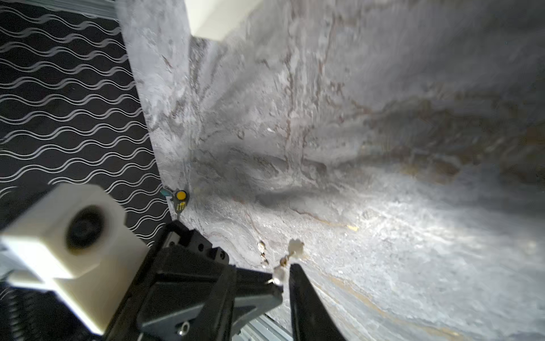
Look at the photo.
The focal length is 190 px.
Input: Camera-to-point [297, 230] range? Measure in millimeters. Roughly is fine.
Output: 200
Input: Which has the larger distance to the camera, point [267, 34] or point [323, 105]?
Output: point [267, 34]
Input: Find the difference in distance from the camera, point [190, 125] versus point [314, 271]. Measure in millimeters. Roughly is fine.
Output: 149
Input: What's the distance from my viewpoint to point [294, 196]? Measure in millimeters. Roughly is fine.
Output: 192
